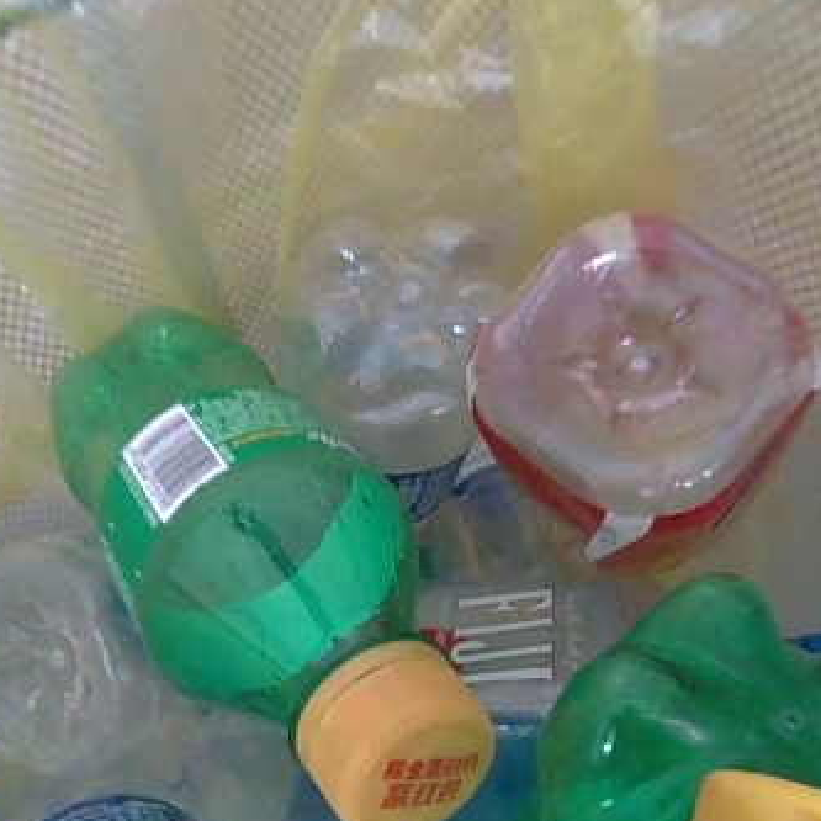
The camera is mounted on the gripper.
Query: In a mirror-image copy of this picture, where would the red-labelled bottle seen at (x=644, y=378) be relative to the green bottle seen at (x=247, y=551): right or left?
Result: left
Query: If the image were mistakenly rotated 180 degrees, which side of centre would the green bottle seen at (x=247, y=551) land on, right or left?
Result: right
